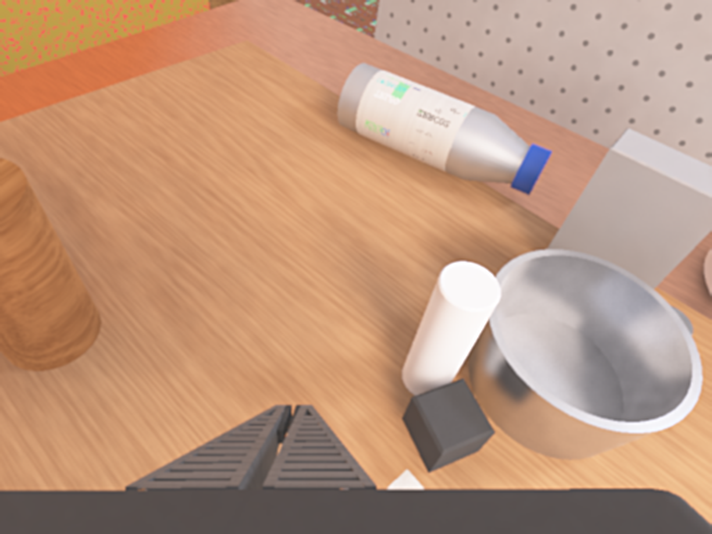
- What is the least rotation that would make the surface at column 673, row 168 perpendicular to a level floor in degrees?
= 89
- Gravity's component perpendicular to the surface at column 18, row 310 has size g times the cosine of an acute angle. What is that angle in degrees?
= 90
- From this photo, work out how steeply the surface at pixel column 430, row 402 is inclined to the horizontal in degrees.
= 0
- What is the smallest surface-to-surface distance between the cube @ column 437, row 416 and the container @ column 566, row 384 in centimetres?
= 1.0
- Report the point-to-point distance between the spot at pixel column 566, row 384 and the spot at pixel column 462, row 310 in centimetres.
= 9.8
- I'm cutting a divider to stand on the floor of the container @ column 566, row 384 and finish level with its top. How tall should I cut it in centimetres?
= 4.2
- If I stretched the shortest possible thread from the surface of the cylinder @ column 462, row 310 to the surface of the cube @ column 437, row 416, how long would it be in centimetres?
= 0.3
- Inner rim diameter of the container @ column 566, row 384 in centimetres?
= 8.0
